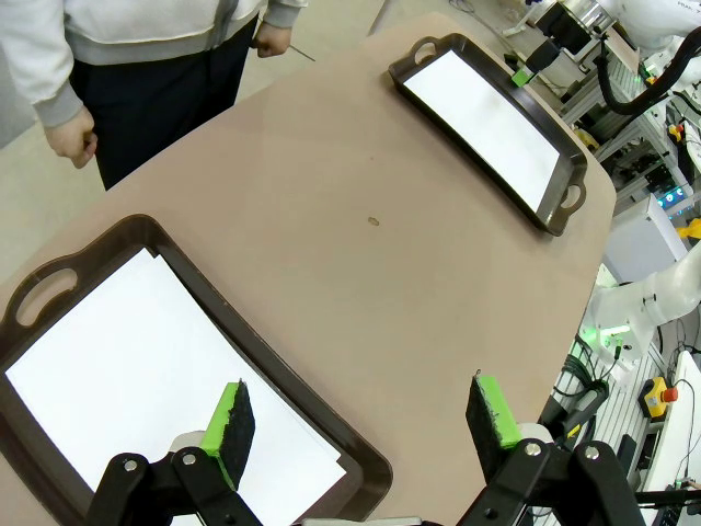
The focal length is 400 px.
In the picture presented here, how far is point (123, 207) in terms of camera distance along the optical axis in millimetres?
388

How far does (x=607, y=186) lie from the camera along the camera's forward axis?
759 millimetres

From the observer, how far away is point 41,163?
47.03 inches

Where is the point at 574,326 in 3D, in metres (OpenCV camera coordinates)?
(0.365, 0.098, 0.571)

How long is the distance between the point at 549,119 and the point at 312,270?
602 mm

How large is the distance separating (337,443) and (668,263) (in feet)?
7.021

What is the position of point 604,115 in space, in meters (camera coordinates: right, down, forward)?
(1.644, -0.975, 2.073)

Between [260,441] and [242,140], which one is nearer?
[260,441]

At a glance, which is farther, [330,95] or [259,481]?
[330,95]

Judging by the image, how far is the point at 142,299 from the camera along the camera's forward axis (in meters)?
0.361

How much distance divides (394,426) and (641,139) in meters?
2.476

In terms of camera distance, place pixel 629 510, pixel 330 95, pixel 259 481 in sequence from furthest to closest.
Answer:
pixel 330 95, pixel 259 481, pixel 629 510

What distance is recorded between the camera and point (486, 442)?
11.7 cm

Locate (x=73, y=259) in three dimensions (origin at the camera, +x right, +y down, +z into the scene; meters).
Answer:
(-0.277, -0.007, 0.328)

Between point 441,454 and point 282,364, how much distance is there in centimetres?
22.0

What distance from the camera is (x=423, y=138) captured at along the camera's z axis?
58.3 cm

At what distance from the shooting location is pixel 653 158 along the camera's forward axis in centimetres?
179.7

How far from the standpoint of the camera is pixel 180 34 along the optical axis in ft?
1.369

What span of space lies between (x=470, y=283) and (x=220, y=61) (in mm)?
502

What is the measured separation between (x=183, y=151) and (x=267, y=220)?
0.452ft

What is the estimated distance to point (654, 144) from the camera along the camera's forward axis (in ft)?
4.910

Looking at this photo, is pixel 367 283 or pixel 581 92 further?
pixel 581 92

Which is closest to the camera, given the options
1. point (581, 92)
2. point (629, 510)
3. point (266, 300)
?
point (629, 510)
